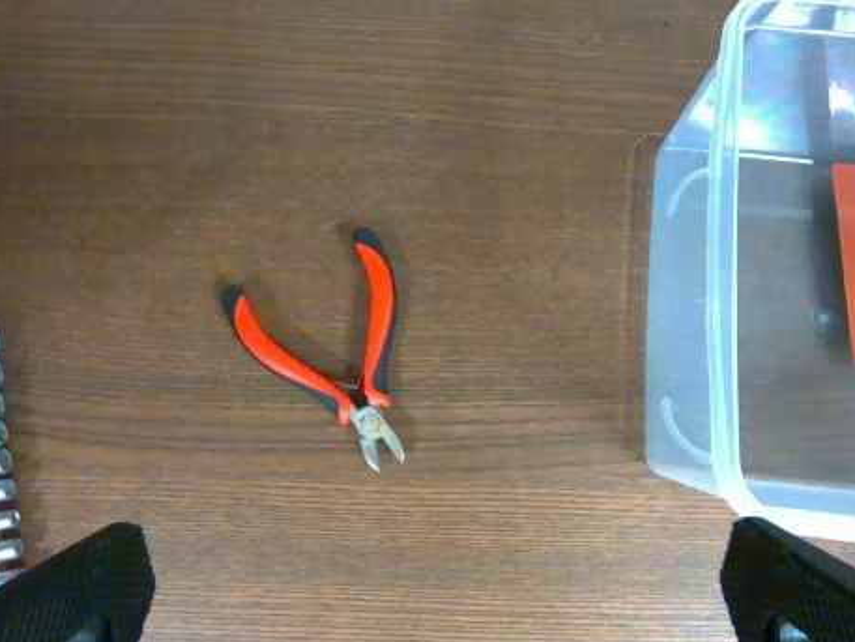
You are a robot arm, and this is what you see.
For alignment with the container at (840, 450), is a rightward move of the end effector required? yes
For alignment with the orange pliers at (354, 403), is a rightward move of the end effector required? no
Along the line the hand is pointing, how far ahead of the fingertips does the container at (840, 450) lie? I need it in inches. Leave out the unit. 6.3
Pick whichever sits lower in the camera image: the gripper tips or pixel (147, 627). pixel (147, 627)
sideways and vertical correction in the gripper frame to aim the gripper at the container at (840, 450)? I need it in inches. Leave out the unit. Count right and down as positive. (7.4, 3.9)
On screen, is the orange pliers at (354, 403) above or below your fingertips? above
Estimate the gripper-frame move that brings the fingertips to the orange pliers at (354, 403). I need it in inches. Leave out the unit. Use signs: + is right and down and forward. (-1.6, 3.0, 6.4)
